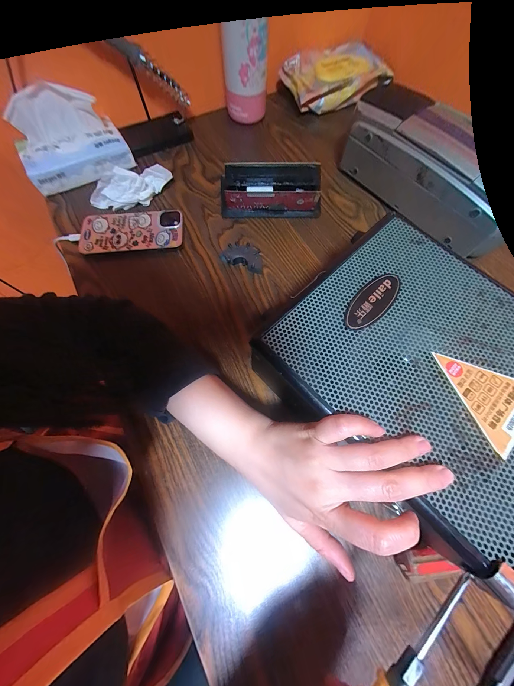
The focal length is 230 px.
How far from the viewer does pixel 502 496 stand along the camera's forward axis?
0.523ft

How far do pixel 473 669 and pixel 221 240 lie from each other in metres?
0.508

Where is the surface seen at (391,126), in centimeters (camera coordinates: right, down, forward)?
(17.1, -27.6, 29.9)

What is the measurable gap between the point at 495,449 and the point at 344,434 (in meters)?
0.112

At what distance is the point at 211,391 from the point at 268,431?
0.206ft

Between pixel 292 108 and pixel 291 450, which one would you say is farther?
pixel 292 108

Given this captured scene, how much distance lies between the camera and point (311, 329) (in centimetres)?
19.8

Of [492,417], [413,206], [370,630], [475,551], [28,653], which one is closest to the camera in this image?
[28,653]

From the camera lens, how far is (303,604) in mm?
215

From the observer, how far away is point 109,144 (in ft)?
1.087

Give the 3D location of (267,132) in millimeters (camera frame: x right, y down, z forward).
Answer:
(19, -367, 410)

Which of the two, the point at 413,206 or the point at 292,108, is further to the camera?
the point at 292,108

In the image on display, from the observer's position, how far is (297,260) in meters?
0.341

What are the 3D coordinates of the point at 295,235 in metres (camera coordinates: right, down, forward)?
(0.058, -0.163, 0.355)

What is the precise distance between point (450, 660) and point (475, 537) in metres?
0.151

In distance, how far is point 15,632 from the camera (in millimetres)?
107

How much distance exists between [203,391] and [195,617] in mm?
199

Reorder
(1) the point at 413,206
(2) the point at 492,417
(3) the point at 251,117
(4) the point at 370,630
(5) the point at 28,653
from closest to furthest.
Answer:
(5) the point at 28,653
(2) the point at 492,417
(4) the point at 370,630
(1) the point at 413,206
(3) the point at 251,117

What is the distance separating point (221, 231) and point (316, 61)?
0.346 meters

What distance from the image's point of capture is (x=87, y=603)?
0.440 feet

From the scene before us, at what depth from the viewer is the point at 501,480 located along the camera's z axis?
0.163m

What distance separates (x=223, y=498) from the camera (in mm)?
240

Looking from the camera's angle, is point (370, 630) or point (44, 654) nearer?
point (44, 654)
